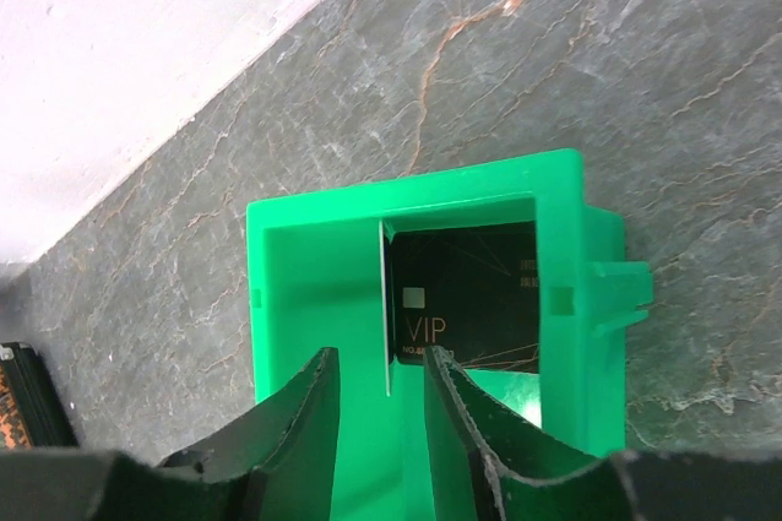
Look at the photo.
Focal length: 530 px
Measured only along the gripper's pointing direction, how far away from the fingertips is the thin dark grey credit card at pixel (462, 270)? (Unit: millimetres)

47 mm forward.

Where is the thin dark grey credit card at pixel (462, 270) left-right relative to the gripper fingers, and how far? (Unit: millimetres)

29 mm right, more or less.

